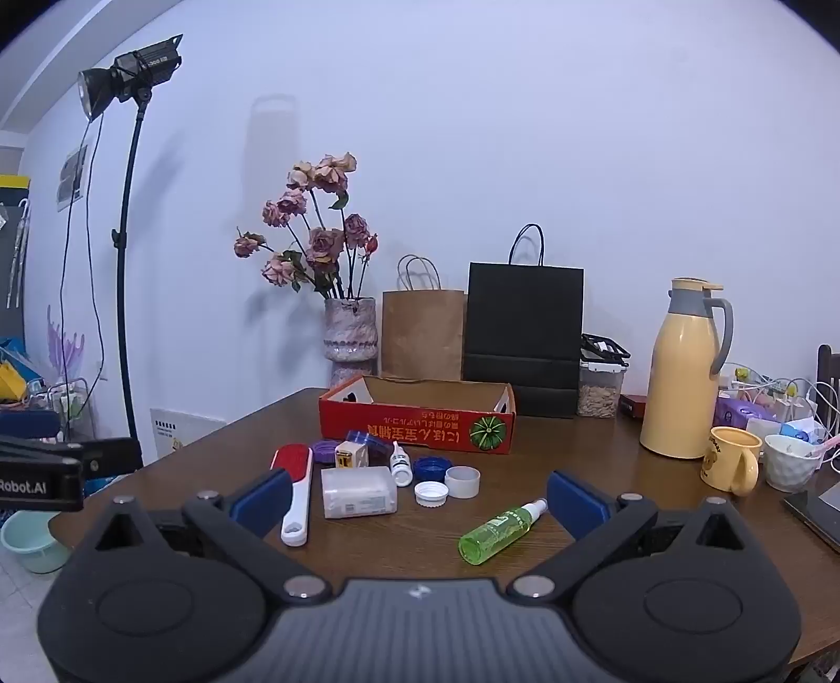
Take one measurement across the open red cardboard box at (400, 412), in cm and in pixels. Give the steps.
True span ≈ 32.4 cm
Edges: (318, 408), (516, 420)
Span in pixels = sqrt((516 - 318)^2 + (420 - 408)^2) = 198 px
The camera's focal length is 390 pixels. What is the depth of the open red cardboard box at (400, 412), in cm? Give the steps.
Distance = focal length * true span / span in pixels = 390 * 32.4 / 198 = 63.8 cm
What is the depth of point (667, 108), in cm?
68.7
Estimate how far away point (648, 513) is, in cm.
7.5
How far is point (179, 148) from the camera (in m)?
1.011
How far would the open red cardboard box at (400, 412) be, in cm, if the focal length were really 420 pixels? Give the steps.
Distance = focal length * true span / span in pixels = 420 * 32.4 / 198 = 68.7 cm
